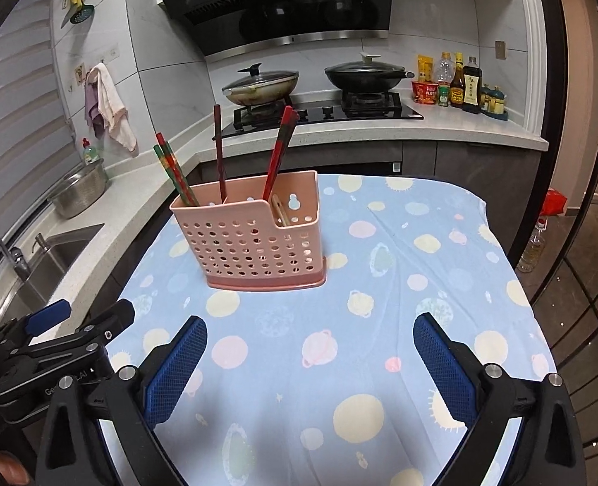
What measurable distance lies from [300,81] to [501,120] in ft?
3.188

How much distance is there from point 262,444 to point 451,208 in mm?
502

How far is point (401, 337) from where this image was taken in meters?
0.270

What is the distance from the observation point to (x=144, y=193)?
594 millimetres

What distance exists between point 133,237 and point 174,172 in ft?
0.948

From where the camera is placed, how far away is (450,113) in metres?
0.812

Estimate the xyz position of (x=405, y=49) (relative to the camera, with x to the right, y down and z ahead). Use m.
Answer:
(0.508, -0.956, 0.913)

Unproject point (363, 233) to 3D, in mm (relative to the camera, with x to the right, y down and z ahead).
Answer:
(108, -15, 421)

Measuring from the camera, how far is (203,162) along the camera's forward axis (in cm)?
80.3

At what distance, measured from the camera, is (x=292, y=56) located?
3.311ft

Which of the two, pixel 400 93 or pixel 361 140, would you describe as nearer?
pixel 361 140

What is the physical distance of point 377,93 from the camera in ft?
2.765

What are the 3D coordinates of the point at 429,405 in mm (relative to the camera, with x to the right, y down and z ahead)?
(133, 168, 201)

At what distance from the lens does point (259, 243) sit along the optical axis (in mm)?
307

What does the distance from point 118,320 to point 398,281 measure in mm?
324

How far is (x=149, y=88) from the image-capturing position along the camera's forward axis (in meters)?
0.664

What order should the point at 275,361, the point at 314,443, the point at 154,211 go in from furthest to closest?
1. the point at 154,211
2. the point at 275,361
3. the point at 314,443

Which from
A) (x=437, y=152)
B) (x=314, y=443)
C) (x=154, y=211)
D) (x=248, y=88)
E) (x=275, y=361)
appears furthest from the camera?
(x=248, y=88)

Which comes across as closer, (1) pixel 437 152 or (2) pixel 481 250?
(2) pixel 481 250

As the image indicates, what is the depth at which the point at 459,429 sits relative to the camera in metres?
0.169

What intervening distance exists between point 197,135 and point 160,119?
0.247 m

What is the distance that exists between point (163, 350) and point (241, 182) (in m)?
0.273
